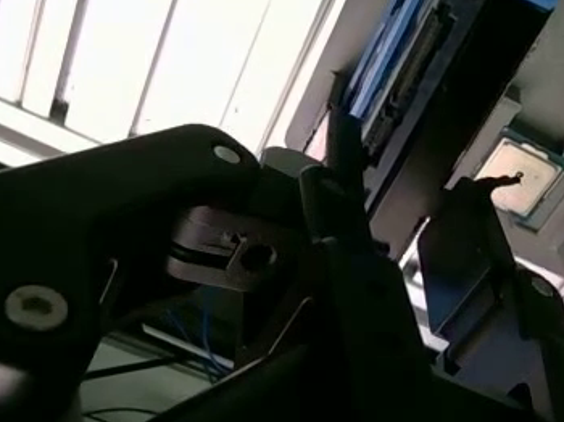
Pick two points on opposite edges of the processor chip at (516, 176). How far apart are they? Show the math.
Actual span ≈ 3.3 cm
Endpoints: (488, 157), (544, 195)
Span in the image = √((544 - 488)² + (195 - 157)²) = 68 px
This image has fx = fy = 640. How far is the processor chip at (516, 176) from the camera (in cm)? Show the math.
Distance from the camera = focal length · actual span / span in the image = 640 · 3.3 / 68 = 31.1 cm
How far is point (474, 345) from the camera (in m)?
0.118
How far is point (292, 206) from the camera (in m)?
0.116
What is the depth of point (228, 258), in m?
0.111
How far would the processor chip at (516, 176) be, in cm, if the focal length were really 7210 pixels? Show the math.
Distance from the camera = focal length · actual span / span in the image = 7210 · 3.3 / 68 = 349.9 cm
